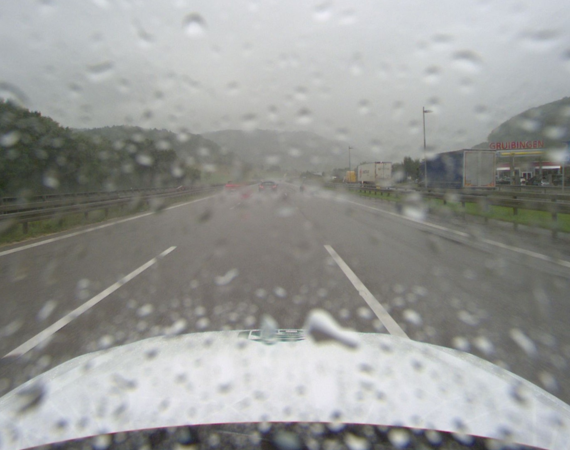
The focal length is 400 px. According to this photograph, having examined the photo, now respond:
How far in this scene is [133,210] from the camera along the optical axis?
20.6 metres

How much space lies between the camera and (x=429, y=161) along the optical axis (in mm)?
39163

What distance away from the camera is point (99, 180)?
67891 millimetres

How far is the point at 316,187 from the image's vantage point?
128 feet

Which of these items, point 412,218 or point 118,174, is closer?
point 412,218

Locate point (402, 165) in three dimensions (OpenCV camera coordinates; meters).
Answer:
(17.49, -8.99, 60.84)

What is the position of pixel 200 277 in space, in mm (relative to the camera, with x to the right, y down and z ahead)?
(-1345, 786, 6390)

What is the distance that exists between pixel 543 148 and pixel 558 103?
81.2 inches

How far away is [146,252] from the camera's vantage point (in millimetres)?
8674

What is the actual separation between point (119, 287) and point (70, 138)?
2322 inches

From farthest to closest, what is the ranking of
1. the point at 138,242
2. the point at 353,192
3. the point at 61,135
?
the point at 61,135
the point at 353,192
the point at 138,242

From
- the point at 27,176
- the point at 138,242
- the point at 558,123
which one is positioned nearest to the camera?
the point at 138,242

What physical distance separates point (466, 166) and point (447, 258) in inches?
1060

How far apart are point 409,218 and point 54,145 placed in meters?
52.2

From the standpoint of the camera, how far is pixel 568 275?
6555 mm

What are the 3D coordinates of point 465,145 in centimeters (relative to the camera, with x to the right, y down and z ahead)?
(1415, -636, 3208)

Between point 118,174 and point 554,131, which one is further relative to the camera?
point 118,174

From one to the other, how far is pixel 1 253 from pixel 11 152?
45403mm

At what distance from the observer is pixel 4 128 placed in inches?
1768

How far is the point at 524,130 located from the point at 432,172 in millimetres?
19420

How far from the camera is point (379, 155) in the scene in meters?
60.9

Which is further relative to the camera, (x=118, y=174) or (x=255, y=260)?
(x=118, y=174)

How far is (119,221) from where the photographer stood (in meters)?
15.5
